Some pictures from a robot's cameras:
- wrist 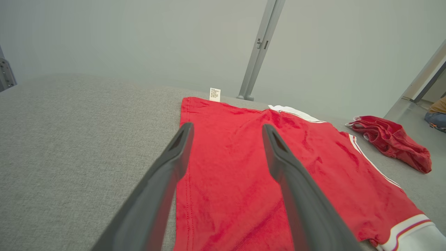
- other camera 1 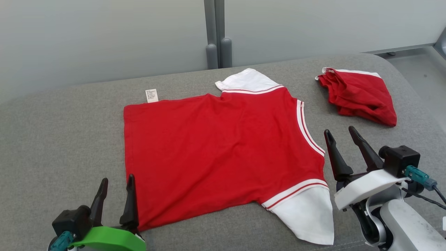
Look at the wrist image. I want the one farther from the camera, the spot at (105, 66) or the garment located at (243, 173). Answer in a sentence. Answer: Comparing the garment located at (243, 173) and the spot at (105, 66), the more distant object is the spot at (105, 66).
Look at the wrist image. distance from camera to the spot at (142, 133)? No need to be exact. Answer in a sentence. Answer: The camera is separated from the spot at (142, 133) by 267mm.
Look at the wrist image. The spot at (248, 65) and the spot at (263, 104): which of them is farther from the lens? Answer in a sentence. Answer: Given the spot at (248, 65) and the spot at (263, 104), the farther one from the lens is the spot at (248, 65).
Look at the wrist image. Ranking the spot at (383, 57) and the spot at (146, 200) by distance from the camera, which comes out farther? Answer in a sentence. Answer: Of the two, the spot at (383, 57) and the spot at (146, 200), the farther is the spot at (383, 57).
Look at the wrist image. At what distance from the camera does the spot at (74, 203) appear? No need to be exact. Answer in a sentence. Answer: The scene depth at the spot at (74, 203) is 169mm.
